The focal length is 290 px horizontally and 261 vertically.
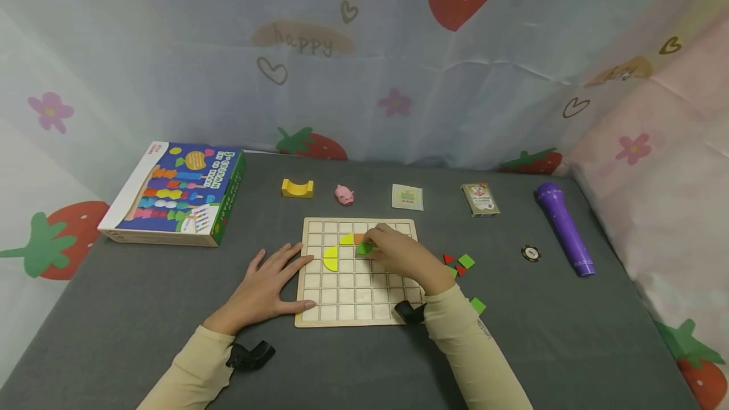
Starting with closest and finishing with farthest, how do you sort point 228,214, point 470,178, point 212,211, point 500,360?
point 500,360 < point 212,211 < point 228,214 < point 470,178

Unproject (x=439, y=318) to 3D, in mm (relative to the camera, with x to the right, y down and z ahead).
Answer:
(95, 169, 393)

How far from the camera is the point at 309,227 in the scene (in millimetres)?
568

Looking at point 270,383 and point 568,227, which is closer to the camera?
point 270,383

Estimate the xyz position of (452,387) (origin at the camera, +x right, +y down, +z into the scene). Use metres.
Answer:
(0.126, 0.306, 0.441)

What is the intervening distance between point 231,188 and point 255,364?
0.342m

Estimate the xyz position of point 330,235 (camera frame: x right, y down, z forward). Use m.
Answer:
(-0.074, 0.066, 0.565)

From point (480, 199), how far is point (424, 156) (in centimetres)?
17.8

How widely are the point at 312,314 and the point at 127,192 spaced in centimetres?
39.8

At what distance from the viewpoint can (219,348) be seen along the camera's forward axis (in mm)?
378

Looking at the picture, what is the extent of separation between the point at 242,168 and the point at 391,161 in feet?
1.144

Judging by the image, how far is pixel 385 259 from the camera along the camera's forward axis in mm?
457

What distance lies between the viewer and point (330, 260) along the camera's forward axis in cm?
53.2

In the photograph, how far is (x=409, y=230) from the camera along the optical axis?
59.2 centimetres

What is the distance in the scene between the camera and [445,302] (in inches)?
15.32

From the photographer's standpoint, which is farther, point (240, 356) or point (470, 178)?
point (470, 178)

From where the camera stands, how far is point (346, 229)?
579 mm

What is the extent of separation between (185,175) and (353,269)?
36.7 centimetres

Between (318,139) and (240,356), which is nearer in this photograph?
(240,356)

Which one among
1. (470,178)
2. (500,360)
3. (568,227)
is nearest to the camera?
(500,360)

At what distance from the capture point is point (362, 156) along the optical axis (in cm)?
72.6

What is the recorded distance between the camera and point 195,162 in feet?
1.858

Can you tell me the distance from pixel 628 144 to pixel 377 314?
0.650m
